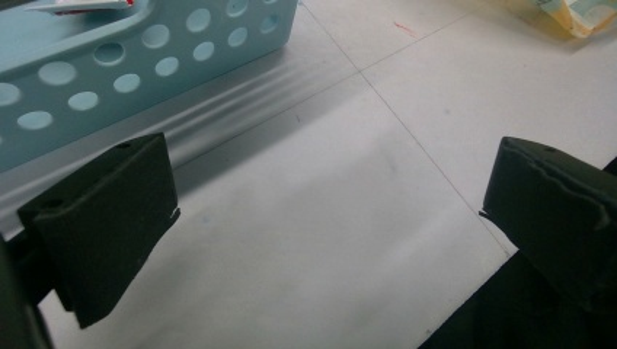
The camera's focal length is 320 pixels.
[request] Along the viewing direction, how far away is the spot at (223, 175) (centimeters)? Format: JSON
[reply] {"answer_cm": 12.9}
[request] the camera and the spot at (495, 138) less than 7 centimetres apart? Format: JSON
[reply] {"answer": false}
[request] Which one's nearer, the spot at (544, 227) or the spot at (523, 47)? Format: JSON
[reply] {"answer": "spot at (544, 227)"}
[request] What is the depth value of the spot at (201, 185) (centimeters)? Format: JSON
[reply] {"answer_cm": 12.6}
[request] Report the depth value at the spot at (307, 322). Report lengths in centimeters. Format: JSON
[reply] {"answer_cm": 11.4}
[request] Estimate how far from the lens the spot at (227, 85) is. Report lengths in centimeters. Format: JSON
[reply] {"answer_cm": 14.4}
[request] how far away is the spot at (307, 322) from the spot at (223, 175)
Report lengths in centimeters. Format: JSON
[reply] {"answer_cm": 6.5}
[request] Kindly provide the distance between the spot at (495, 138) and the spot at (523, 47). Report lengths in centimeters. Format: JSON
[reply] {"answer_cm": 7.0}
